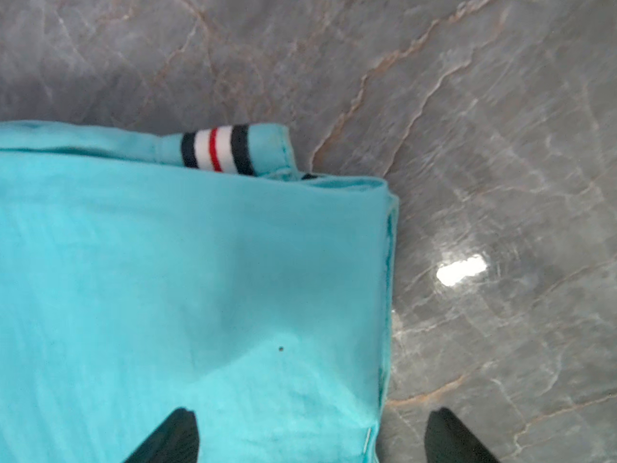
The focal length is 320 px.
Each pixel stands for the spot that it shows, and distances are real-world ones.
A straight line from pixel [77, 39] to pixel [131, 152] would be 0.04 m long.
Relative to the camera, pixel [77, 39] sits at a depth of 0.11 m.
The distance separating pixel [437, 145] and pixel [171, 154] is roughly 0.09 m.
